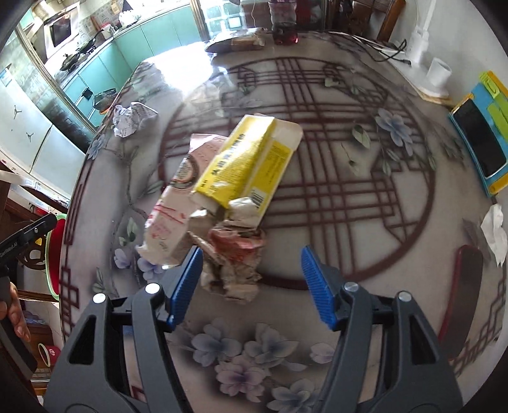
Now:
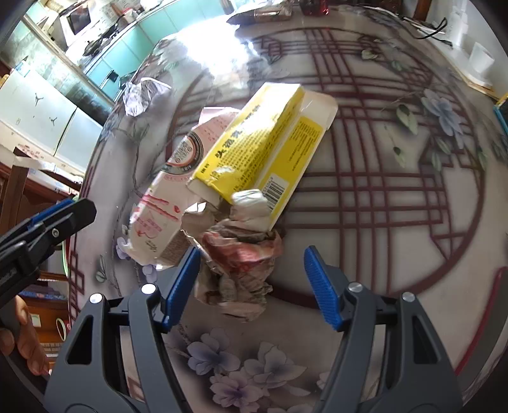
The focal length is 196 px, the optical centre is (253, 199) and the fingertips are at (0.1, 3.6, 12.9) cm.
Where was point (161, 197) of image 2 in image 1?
[170, 206]
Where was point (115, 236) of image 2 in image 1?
[112, 248]
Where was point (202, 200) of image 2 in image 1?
[202, 208]
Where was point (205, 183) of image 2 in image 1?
[205, 195]
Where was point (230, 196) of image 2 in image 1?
[228, 202]
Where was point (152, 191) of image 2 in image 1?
[163, 201]
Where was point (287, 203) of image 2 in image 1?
[266, 209]
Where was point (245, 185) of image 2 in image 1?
[237, 194]
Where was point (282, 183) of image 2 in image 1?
[261, 194]
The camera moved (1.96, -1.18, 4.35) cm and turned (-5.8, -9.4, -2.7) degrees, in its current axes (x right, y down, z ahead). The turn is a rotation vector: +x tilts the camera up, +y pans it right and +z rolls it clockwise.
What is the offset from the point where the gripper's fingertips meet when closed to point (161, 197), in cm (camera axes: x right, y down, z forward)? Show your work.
In image 1: (170, 206)
Lens distortion: small
Corrected for the turn = (170, 206) rotated by (5.8, 9.4, 2.7) degrees = (206, 183)
Parallax in x = 206 - 161 = 45 px
Pixels from centre = 206 - 253 = -47 px
Depth = (focal length * move right - pixels from centre * move ahead) / parallax = (196 * 1.96 - (-47) * 4.35) / 45 = (384.16 - (-204.45)) / 45 = 588.61 / 45 = 13.1 cm
Right of the camera ~ -6.6 cm
Down from the camera ~ -0.1 cm
Offset = (right, down, depth) - fingertips = (-6.6, -0.1, 13.1) - (0.1, 3.6, 12.9) = (-6.7, -3.7, 0.2) cm
Between the fingers? no
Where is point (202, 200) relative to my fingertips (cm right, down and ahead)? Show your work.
In image 1: (202, 208)
Lens distortion: small
Corrected for the turn = (202, 208) rotated by (5.8, 9.4, 2.7) degrees = (235, 187)
Parallax in x = 235 - 202 = 33 px
Pixels from centre = 235 - 253 = -18 px
Depth = (focal length * move right - pixels from centre * move ahead) / parallax = (196 * 1.96 - (-18) * 4.35) / 33 = (384.16 - (-78.3)) / 33 = 462.46 / 33 = 14.0 cm
Right of the camera = (x - centre x) * depth / focal length = (202 - 253) * 14.0 / 196 = -3.6 cm
Down from the camera = (y - centre y) * depth / focal length = (200 - 199) * 14.0 / 196 = 0.1 cm
Offset = (right, down, depth) - fingertips = (-3.6, 0.1, 14.0) - (0.1, 3.6, 12.9) = (-3.7, -3.5, 1.1) cm
Between the fingers? no
